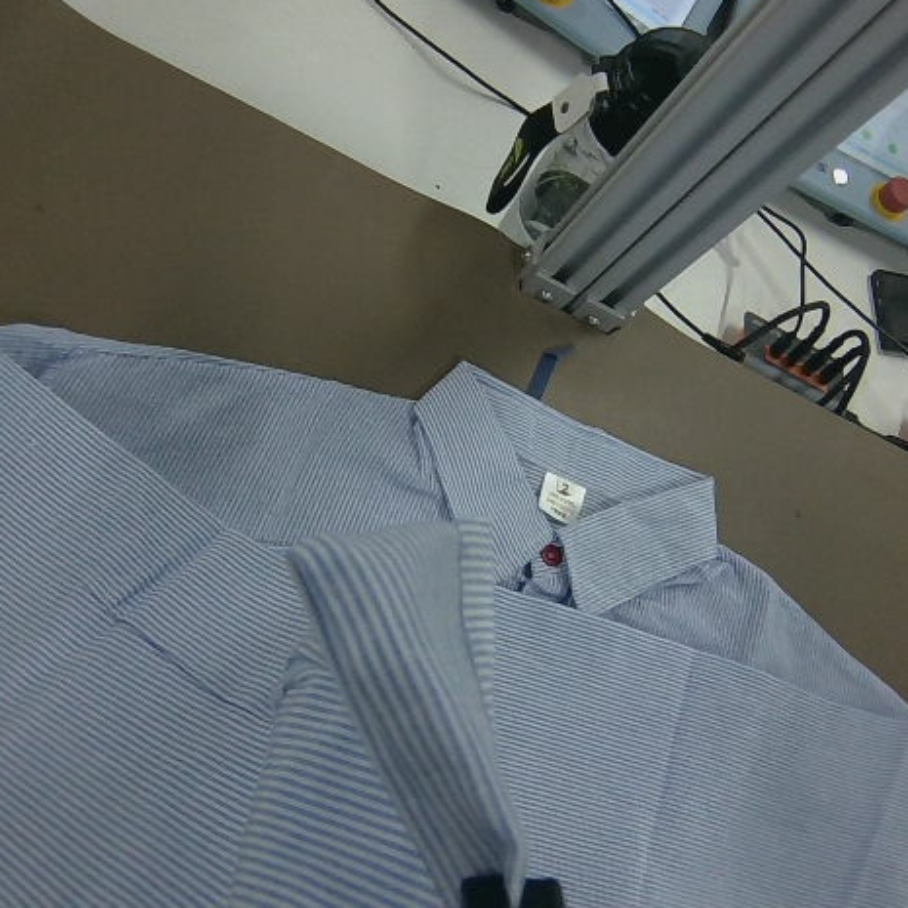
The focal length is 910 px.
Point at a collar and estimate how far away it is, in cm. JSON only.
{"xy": [645, 528], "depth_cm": 51.5}
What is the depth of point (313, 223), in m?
0.51
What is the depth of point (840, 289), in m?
0.78
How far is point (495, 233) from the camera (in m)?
0.54
